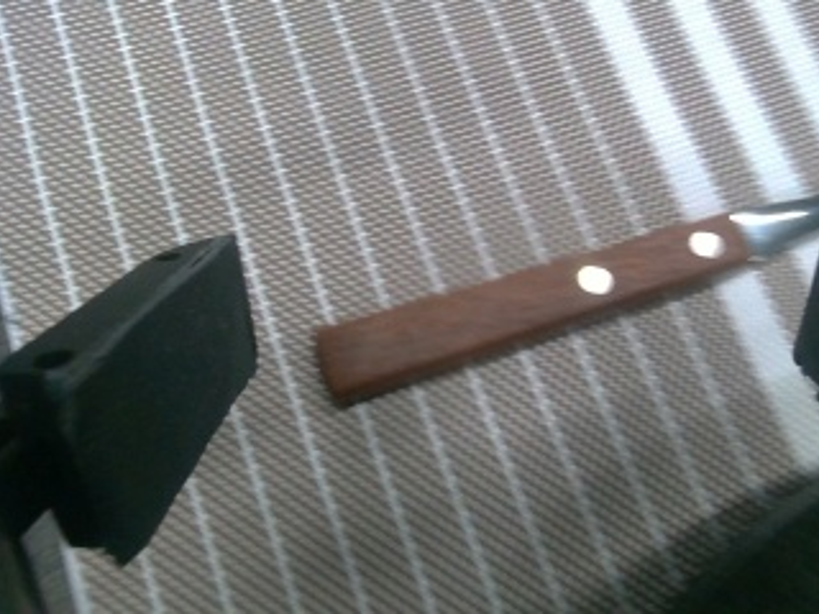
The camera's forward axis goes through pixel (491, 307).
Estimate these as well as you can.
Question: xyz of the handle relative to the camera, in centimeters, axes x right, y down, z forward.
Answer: (-2.1, 0.9, 11.5)

